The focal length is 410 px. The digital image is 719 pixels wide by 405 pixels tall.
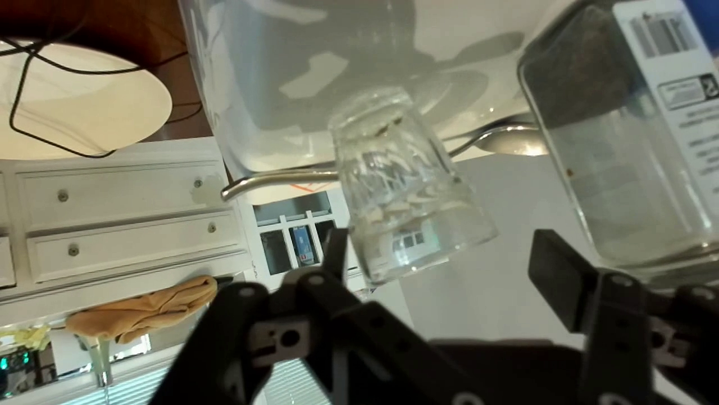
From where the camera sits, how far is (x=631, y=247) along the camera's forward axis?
0.413 feet

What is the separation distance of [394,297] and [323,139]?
2314mm

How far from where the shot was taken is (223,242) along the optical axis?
155.4cm

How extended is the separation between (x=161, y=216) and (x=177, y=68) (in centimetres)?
116.9

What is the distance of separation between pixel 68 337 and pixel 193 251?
53.1cm

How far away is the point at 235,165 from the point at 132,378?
172.4 centimetres

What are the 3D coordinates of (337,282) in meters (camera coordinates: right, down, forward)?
(-0.007, 0.022, 0.119)

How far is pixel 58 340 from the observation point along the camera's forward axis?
4.766ft

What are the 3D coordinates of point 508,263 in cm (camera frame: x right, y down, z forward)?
(66.3, 27.1, 188.4)

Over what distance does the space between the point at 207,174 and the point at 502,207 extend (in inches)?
50.20

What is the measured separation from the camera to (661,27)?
131mm

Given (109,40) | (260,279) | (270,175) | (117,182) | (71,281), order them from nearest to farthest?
(270,175)
(109,40)
(71,281)
(117,182)
(260,279)

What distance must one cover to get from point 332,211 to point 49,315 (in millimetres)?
1071

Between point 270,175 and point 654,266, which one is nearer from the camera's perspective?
point 654,266

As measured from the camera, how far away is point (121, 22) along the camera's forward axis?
1.159 feet

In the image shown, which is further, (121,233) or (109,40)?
(121,233)

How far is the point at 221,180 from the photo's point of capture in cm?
162.9

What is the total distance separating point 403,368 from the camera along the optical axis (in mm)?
77

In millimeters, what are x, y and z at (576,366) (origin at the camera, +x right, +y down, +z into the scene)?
(46, 35, 89)

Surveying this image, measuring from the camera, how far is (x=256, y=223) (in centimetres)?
165.2

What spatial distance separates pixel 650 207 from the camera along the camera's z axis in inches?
4.74

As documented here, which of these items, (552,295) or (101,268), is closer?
(552,295)

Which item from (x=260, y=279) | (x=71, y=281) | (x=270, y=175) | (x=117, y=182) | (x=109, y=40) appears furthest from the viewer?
(x=260, y=279)
